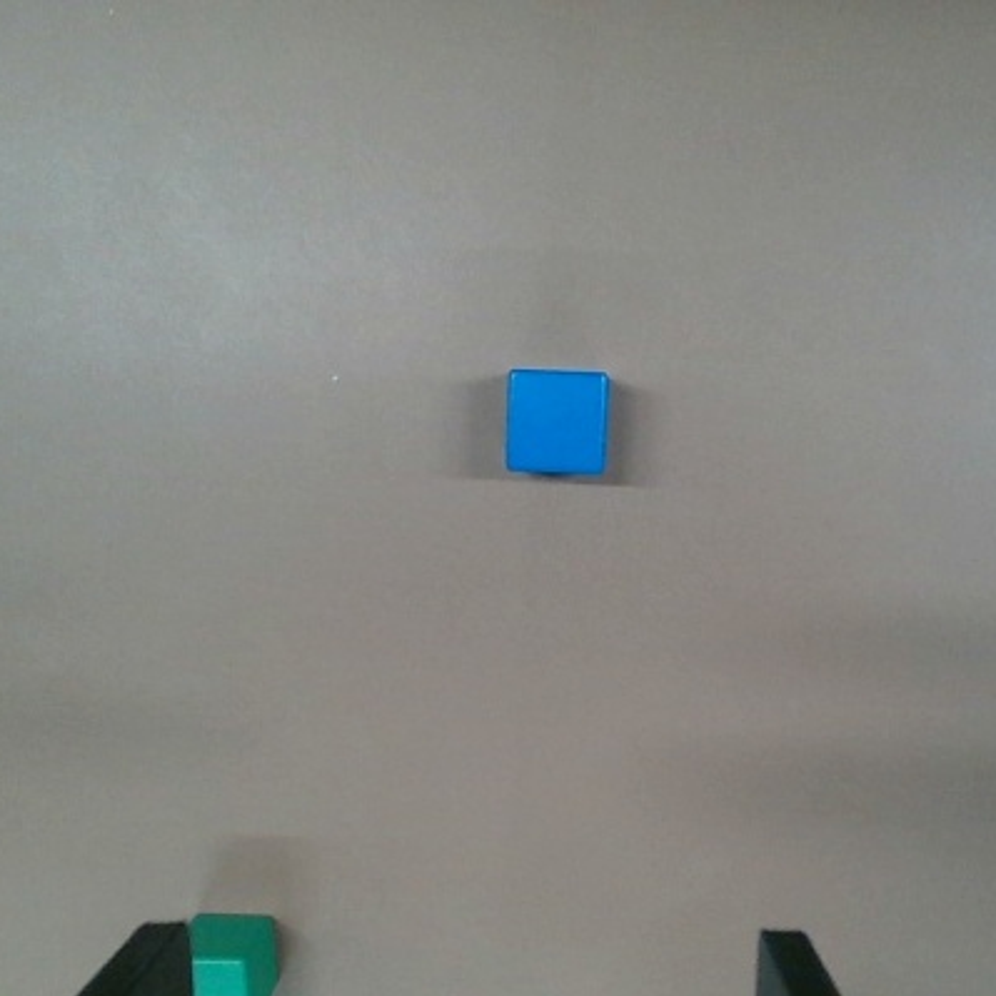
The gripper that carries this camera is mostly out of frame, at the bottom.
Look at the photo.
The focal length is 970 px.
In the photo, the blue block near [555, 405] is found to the right of the gripper.
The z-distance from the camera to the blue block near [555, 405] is 47.3 centimeters.
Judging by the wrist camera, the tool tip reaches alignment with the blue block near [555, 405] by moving up.
